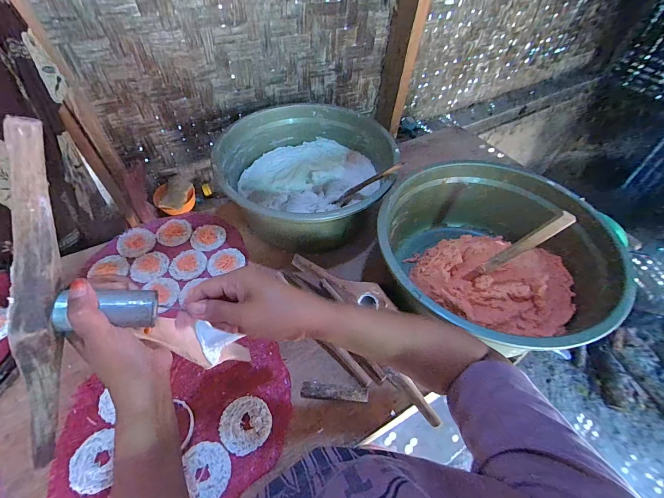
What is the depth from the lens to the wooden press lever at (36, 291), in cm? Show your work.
Opposite edges: (29, 117), (40, 468)
True size across the line of sight ≈ 27.1 cm
Apparent size = sqrt((40 - 29)^2 + (468 - 117)^2) = 351 px
Focal length ≈ 310 px
Depth = focal length * true size / apparent size = 310 * 27.1 / 351 = 23.9 cm
